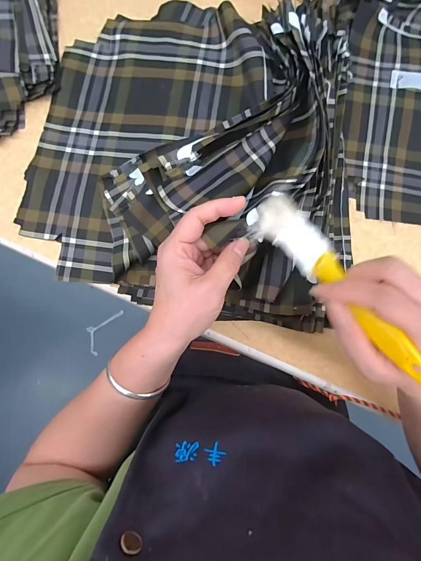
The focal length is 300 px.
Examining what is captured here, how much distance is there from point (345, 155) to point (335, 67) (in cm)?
10.7

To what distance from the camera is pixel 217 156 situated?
314 millimetres

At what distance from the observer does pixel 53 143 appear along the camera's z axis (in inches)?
14.35

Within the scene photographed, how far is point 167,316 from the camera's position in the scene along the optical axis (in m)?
0.242

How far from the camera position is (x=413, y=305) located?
0.190 metres

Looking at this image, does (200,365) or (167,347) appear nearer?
(167,347)

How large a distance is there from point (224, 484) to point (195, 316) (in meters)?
0.116

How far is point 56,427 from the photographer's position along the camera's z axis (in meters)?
0.291

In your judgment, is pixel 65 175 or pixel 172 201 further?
pixel 65 175

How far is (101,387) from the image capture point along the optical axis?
10.93 inches

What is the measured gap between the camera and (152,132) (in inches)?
14.01

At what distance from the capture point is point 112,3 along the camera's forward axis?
1.284 ft

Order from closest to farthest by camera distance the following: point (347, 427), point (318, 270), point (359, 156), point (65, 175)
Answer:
point (318, 270) < point (347, 427) < point (65, 175) < point (359, 156)

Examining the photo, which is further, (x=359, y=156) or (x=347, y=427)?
(x=359, y=156)

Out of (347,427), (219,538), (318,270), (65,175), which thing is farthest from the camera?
(65,175)

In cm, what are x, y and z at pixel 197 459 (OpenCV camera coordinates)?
(-0.9, 12.9, 22.5)

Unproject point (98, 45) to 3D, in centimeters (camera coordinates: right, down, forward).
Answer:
(-14.8, -31.1, 38.4)

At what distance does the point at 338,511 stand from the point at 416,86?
50.0 centimetres

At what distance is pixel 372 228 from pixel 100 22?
459 mm

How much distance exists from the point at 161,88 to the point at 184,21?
0.108 meters

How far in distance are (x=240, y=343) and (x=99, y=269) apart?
7.30 inches

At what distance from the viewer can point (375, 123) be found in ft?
1.294

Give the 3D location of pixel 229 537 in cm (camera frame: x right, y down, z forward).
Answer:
(1.1, 14.7, 17.9)
